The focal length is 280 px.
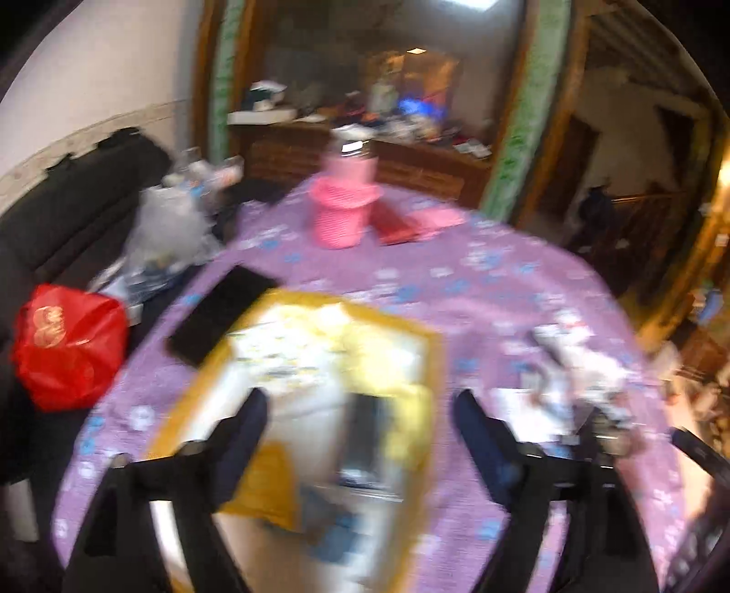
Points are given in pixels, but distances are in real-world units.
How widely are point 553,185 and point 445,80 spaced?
12.915 ft

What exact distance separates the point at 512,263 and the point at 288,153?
1.054m

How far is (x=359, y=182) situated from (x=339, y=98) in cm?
108.8

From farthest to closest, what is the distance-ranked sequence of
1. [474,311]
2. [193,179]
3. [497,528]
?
[193,179] → [474,311] → [497,528]

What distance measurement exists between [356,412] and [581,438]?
26.0 cm

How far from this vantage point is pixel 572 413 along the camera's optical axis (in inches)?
10.26

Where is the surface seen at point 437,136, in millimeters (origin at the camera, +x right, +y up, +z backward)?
(346, 797, -1040)

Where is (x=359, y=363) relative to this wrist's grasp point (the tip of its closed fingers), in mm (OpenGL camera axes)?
(-1, -7, -107)

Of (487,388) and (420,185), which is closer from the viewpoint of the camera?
(487,388)

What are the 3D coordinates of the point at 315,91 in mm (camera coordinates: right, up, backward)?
(-221, 1082, -1030)

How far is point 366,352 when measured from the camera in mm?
241

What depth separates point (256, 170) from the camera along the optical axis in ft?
3.791

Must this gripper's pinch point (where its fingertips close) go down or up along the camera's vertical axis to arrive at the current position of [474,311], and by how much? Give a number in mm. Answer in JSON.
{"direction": "up", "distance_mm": 39}

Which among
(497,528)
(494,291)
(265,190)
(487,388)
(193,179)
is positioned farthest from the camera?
(265,190)

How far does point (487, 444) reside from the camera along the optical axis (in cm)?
7.7

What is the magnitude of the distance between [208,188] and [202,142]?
0.573m

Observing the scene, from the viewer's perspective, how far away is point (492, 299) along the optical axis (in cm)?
40.2

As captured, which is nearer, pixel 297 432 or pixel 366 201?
pixel 297 432

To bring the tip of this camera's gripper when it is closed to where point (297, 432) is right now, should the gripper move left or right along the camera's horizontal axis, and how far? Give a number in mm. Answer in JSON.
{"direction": "left", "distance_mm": 52}

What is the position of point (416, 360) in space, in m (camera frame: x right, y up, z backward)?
(0.058, -0.048, -0.284)

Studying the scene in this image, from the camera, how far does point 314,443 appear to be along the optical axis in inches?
8.17

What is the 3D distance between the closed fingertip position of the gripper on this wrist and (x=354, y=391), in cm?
10.1

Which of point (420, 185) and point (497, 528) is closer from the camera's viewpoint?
point (497, 528)

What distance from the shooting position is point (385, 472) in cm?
20.0

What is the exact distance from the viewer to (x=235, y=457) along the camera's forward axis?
7.5cm

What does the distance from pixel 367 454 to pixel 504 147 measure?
129.7 cm

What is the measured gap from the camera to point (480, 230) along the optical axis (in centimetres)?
57.9
